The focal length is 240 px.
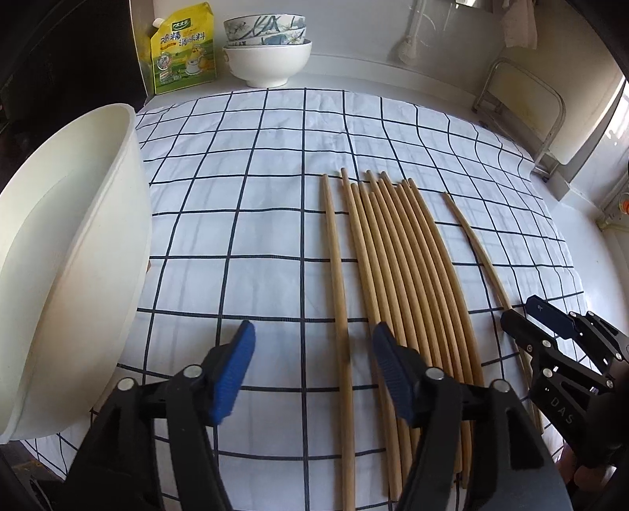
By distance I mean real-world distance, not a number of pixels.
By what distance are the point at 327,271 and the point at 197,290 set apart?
3.15 inches

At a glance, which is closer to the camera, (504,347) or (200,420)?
(200,420)

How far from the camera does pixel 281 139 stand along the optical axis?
0.216 meters

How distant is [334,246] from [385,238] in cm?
3.7

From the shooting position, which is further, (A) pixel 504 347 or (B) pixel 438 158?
(B) pixel 438 158

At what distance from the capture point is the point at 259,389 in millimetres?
108

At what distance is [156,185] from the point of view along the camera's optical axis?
177 millimetres

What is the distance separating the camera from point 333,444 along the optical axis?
95 mm

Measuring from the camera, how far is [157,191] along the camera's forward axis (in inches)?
6.83

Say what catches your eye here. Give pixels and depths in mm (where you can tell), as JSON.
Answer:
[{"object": "yellow seasoning pouch", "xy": [183, 51]}, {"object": "large white tub", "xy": [66, 256]}, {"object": "white checked cloth", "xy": [256, 220], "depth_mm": 162}]

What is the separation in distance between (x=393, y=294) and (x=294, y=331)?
62mm

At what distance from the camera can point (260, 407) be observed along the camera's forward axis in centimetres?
10.3

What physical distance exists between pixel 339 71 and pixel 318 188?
0.340 metres

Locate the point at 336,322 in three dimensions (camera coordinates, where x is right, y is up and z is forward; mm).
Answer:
(12, -37, 129)

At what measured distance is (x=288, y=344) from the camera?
122 mm

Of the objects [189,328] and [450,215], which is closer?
[189,328]

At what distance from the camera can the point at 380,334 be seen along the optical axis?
0.105m

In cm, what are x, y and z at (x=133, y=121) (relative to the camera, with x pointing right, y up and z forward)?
(-10.6, 8.0, 9.6)
